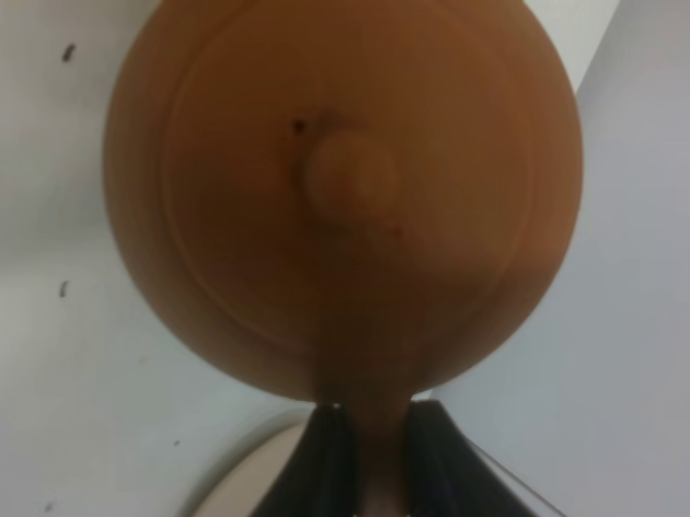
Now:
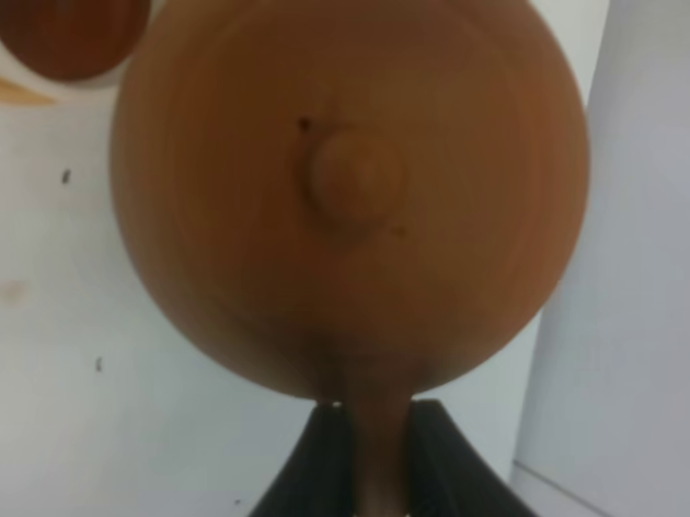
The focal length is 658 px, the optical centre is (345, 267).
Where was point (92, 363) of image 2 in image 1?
[57, 286]
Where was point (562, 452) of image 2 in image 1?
[475, 403]
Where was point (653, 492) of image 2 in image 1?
[557, 452]
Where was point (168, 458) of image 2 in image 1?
[123, 395]
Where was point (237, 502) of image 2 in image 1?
[183, 442]
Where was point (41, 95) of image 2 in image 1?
out of view
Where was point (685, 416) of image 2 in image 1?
[604, 389]
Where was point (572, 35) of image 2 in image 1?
out of view
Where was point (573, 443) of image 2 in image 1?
[488, 396]
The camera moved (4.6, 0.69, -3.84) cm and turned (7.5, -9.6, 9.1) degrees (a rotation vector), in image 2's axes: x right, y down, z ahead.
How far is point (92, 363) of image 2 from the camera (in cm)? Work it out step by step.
In image 1: (57, 286)
Lens distortion: small
Without the rotation = (57, 286) rotated by (-7.5, 9.6, -9.1) degrees = (190, 405)
Disparity in x = 190 - 92 = 98 px
Pixels from centre = 190 - 345 = -155 px
Depth = (focal length * move right - pixels from centre * move ahead) / disparity = (658 * 4.6 - (-155) * (-3.84)) / 98 = (3026.8 - 595.2) / 98 = 2431.6 / 98 = 24.8 cm
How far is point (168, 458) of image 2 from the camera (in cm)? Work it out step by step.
In image 1: (123, 395)
Lens distortion: small
Without the rotation = (123, 395) rotated by (-7.5, 9.6, -9.1) degrees = (264, 505)
Disparity in x = 264 - 168 = 96 px
Pixels from centre = 264 - 345 = -81 px
Depth = (focal length * move right - pixels from centre * move ahead) / disparity = (658 * 4.6 - (-81) * (-3.84)) / 96 = (3026.8 - 311.04) / 96 = 2715.76 / 96 = 28.3 cm
